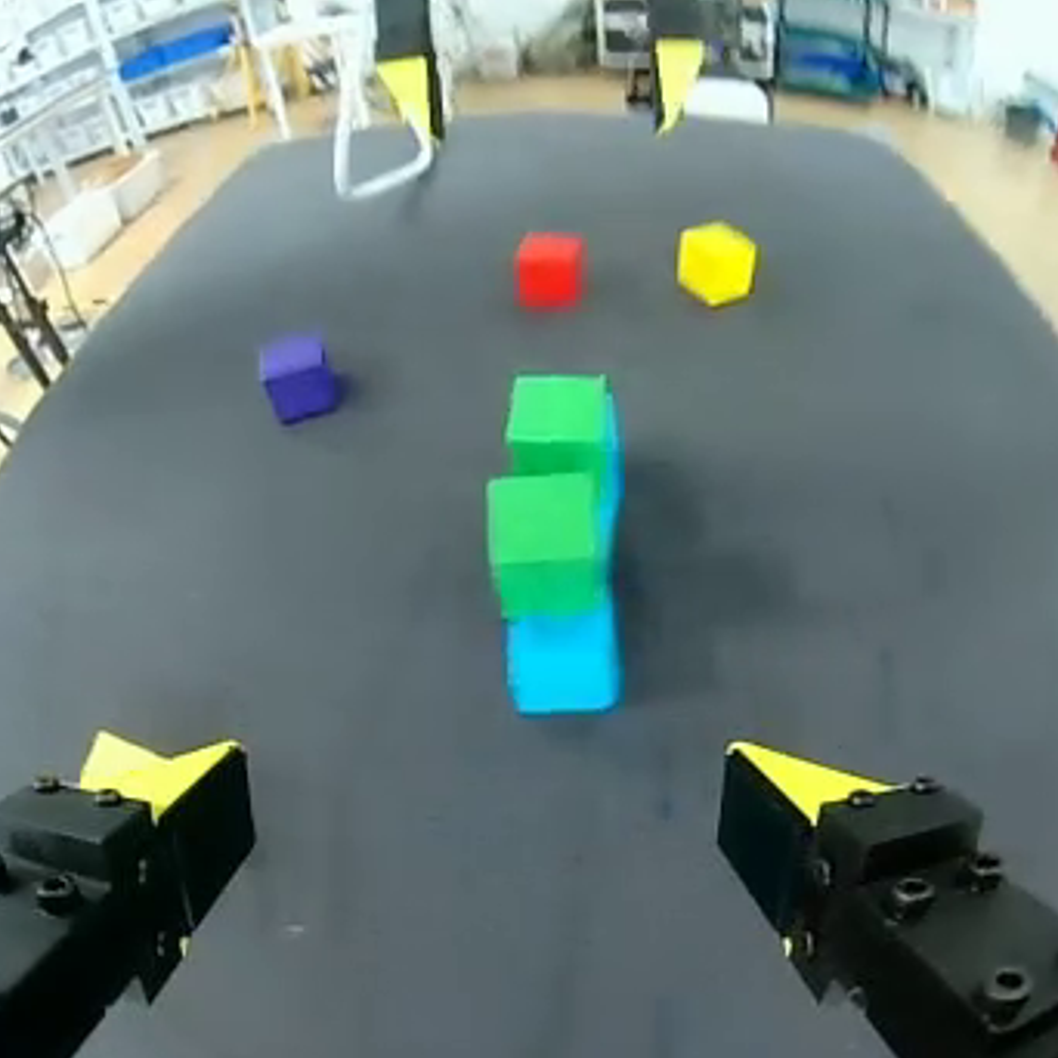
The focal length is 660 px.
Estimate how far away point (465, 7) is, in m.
3.003
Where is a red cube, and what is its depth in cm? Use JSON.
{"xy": [555, 255], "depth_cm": 32.2}
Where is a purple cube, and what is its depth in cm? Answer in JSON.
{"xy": [298, 378], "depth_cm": 28.6}
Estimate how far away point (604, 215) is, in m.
0.408
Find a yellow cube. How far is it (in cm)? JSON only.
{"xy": [719, 255], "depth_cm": 31.5}
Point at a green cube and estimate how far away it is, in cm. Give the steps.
Location: (546, 546)
Edge pixels: (542, 474), (552, 613)
Apparent span = sqrt((552 - 542)^2 + (613 - 474)^2) = 139 px
Real span ≈ 3.9 cm
Depth = focal length * real span / apparent span = 660 * 3.9 / 139 = 18.5 cm
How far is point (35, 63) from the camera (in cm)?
282.4
